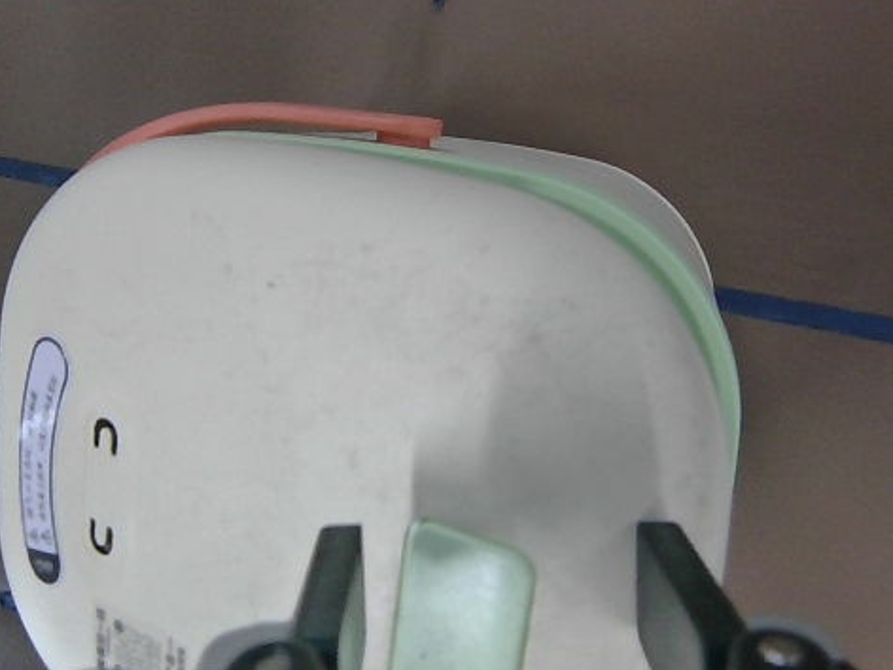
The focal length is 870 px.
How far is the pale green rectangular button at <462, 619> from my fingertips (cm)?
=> 3.5
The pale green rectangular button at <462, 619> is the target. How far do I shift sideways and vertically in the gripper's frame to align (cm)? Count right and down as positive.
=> (-0.6, 2.2)
